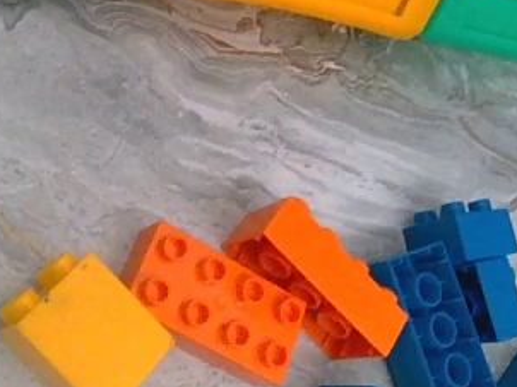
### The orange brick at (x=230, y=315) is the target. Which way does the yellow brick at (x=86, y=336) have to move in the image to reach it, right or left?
right

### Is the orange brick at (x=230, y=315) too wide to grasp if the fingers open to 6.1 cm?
nope

